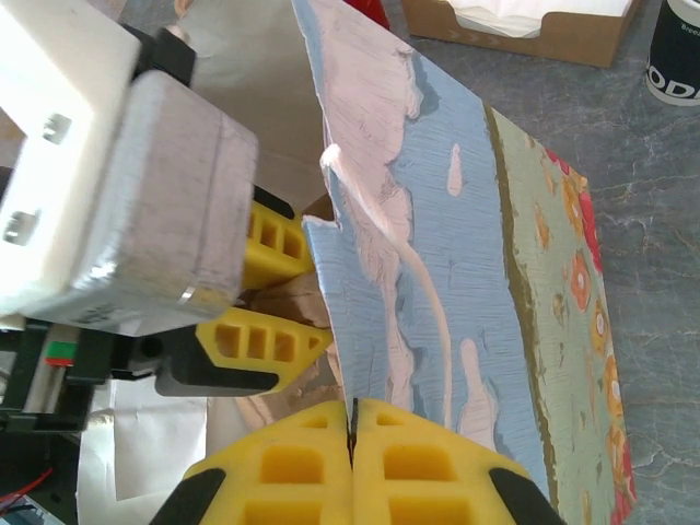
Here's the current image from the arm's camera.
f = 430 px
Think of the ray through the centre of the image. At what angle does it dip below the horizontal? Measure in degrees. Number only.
64
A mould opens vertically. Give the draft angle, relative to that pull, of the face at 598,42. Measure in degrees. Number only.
1
